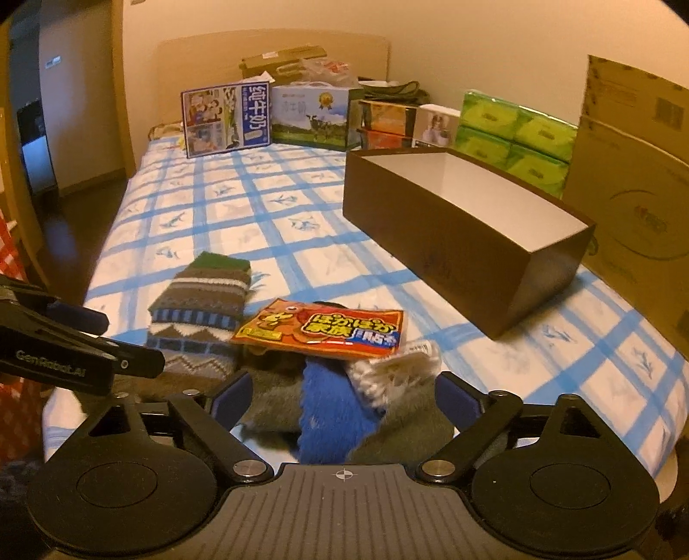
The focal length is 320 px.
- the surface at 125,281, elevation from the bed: 0.0 inches
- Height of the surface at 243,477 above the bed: 7.2 inches
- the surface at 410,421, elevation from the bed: 2.1 inches
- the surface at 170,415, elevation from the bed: 6.6 inches
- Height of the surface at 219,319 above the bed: 1.9 inches
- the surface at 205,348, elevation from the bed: 1.6 inches
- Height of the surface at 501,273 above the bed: 3.1 inches
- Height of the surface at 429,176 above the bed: 2.1 inches
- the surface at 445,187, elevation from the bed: 1.2 inches
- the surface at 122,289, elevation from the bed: 0.0 inches
